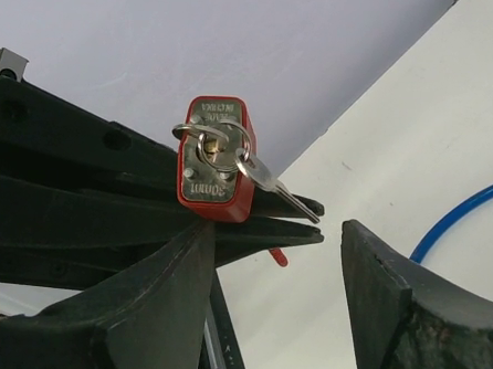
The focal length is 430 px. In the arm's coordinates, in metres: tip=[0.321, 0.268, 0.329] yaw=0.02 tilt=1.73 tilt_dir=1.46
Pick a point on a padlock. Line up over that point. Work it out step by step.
Padlock: pixel (212, 187)
Where the gripper would land: (277, 229)
Gap right in the picture ~ 0.005 m, after correcting for the viewing angle (in raw pixels, the point is left of the landing spot)
Gap up in the picture ~ -0.011 m, after correcting for the viewing angle (in raw pixels, the point is above the landing spot)
Picture right, in the arm's axes = (cos(yaw), sin(yaw)) = (cos(0.02), sin(0.02)) = (1.000, 0.020)
Picture up, in the arm's axes = (-sin(yaw), cos(yaw)) = (-0.020, 1.000)
Move = gap right * picture right + gap up * picture up = 0.005 * (1.000, 0.020) + (-0.011) * (-0.020, 1.000) = (0.005, -0.011) m
New position = tip + move = (0.321, 0.268) + (0.005, -0.011) = (0.326, 0.257) m
Distance to move = sqrt(0.005**2 + (-0.011)**2) = 0.012 m
Lined up to begin with (within 0.02 m)? 0.012 < 0.02, so yes
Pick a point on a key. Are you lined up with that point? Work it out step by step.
Key: pixel (251, 169)
Where the gripper would land: (277, 229)
Gap right in the picture ~ 0.015 m, after correcting for the viewing angle (in raw pixels, the point is left of the landing spot)
Gap up in the picture ~ -0.007 m, after correcting for the viewing angle (in raw pixels, the point is above the landing spot)
Picture right, in the arm's axes = (cos(yaw), sin(yaw)) = (cos(0.02), sin(0.02)) = (1.000, 0.020)
Picture up, in the arm's axes = (-sin(yaw), cos(yaw)) = (-0.020, 1.000)
Move = gap right * picture right + gap up * picture up = 0.015 * (1.000, 0.020) + (-0.007) * (-0.020, 1.000) = (0.015, -0.007) m
New position = tip + move = (0.321, 0.268) + (0.015, -0.007) = (0.336, 0.261) m
Distance to move = sqrt(0.015**2 + (-0.007)**2) = 0.017 m
Lined up (within 0.02 m)? 0.017 < 0.02, so yes
